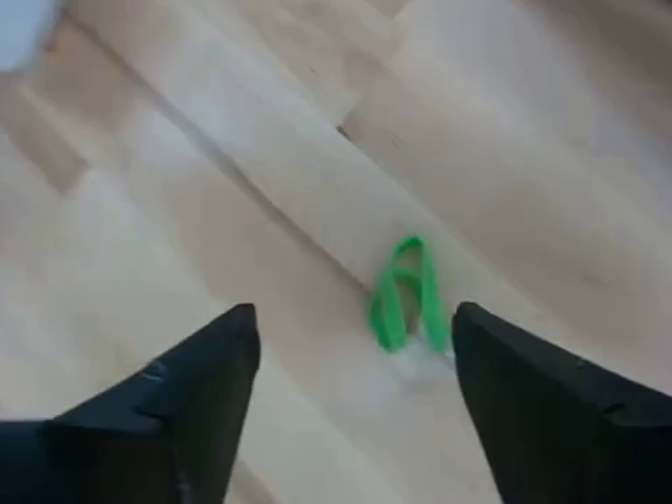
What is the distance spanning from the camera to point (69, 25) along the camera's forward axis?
0.684 ft

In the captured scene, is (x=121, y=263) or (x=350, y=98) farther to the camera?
(x=121, y=263)

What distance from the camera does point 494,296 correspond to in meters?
0.160

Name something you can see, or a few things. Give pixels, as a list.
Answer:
- small green rubber band (406, 293)

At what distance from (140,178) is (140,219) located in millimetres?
18

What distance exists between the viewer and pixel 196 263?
0.194 metres

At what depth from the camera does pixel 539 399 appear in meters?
0.074

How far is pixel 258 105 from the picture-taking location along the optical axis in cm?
18.2

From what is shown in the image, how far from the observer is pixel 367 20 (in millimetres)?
167

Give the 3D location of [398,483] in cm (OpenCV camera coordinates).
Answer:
(2.4, 8.8, 17.3)

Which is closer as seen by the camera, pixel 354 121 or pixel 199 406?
pixel 199 406

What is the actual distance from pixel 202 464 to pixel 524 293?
123 mm

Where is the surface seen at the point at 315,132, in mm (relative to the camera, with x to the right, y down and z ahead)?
(-8, -46, 175)

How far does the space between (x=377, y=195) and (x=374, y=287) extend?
3.4 cm

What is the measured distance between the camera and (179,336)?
0.199 m

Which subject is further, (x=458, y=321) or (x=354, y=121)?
(x=354, y=121)

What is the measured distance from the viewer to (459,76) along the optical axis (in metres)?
0.159

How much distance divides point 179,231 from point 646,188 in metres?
0.173
